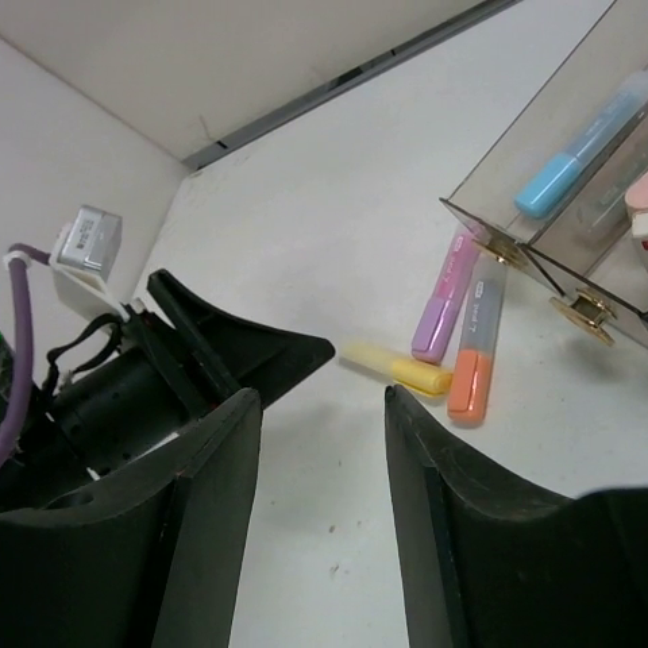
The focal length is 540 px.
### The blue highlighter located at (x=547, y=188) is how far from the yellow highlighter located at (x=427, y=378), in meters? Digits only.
0.147

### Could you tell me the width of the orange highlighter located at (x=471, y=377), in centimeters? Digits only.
2.2

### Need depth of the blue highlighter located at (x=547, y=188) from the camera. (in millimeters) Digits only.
348

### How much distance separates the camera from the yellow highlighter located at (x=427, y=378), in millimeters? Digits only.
350

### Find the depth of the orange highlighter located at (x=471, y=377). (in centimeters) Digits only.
33.1

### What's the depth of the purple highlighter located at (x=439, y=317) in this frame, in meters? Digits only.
0.370

